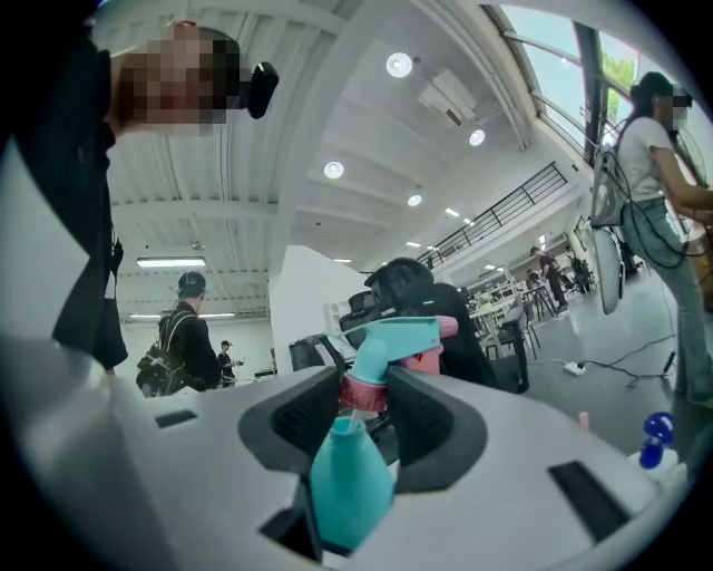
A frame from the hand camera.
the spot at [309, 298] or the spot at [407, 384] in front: The spot at [407, 384].
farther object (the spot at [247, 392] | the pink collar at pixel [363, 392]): The pink collar at pixel [363, 392].
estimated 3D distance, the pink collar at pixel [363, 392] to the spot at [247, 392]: 7.0 centimetres.
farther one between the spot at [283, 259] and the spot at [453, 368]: The spot at [283, 259].
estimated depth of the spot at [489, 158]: 361.5 centimetres.
